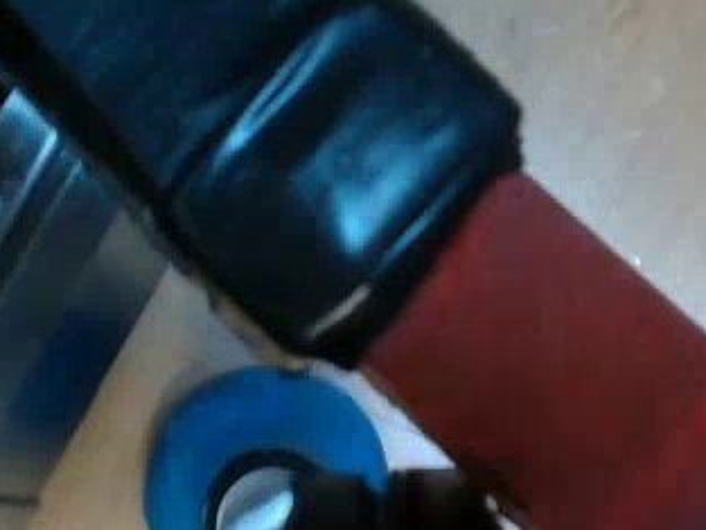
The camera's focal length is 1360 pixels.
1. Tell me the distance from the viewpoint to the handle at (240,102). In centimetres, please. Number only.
9.7
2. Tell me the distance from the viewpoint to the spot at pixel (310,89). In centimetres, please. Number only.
9.6
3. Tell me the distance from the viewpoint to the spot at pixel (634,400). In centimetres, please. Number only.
9.5
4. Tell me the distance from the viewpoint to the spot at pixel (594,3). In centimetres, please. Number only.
30.4
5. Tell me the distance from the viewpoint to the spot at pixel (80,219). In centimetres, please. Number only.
24.7
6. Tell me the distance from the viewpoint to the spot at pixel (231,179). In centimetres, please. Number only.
9.5
